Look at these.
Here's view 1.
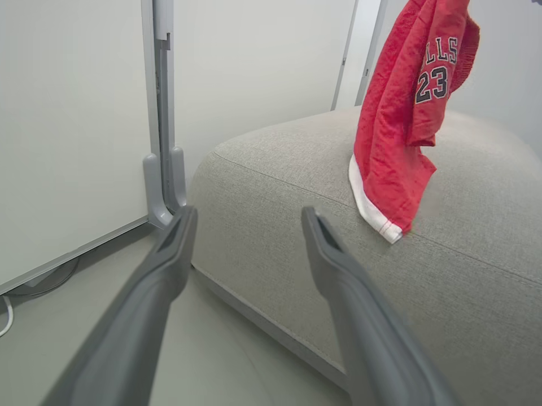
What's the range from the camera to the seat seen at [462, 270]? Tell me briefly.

0.269 metres or so.

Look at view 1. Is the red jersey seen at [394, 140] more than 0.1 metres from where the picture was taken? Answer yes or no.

yes

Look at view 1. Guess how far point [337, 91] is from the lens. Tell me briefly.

Depth: 1.418 metres.

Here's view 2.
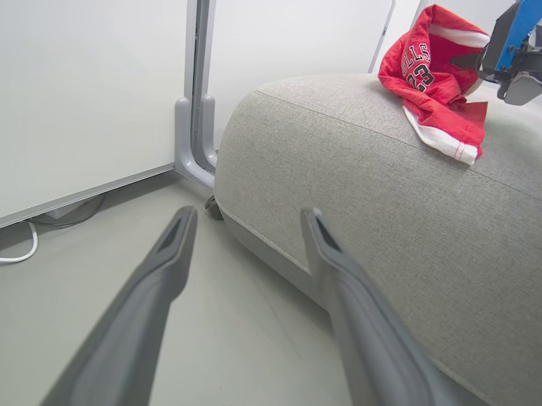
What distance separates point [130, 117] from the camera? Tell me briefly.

Estimated at 0.534 metres.

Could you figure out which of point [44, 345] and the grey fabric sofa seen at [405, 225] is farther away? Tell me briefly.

It's point [44, 345].

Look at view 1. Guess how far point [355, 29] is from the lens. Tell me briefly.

It's 1.243 metres away.

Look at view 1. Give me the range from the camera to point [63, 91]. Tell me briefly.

That's 0.432 metres.

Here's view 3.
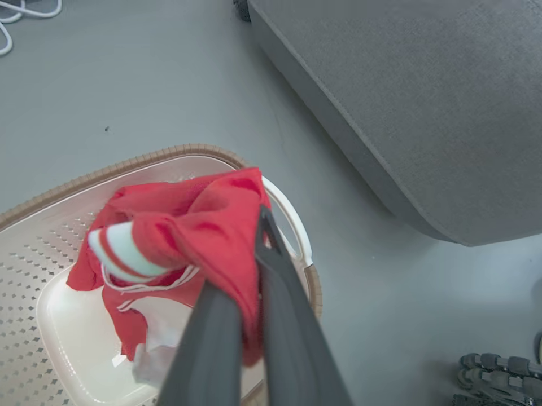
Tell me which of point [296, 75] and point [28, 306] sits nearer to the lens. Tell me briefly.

That's point [28, 306].

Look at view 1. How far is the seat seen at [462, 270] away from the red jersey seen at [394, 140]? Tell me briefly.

The distance is about 0.148 metres.

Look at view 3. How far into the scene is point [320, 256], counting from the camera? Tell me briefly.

I'd estimate 0.448 metres.

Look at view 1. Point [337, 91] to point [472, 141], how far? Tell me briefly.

Roughly 0.994 metres.

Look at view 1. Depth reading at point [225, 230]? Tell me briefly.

Its depth is about 0.421 metres.

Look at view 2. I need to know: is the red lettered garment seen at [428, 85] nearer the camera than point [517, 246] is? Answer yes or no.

no

